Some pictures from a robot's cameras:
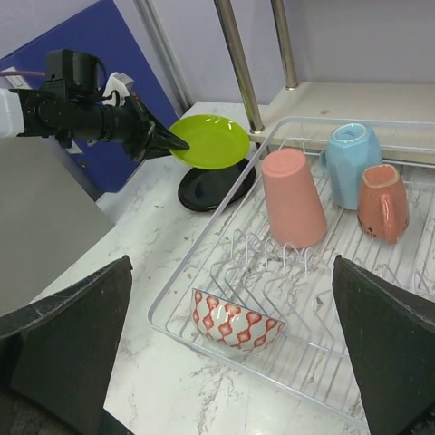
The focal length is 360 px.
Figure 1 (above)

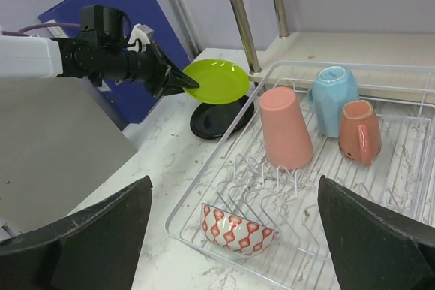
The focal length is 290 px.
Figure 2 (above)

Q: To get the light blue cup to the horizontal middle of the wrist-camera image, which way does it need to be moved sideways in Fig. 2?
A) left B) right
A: A
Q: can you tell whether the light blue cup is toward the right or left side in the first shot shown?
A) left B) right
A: B
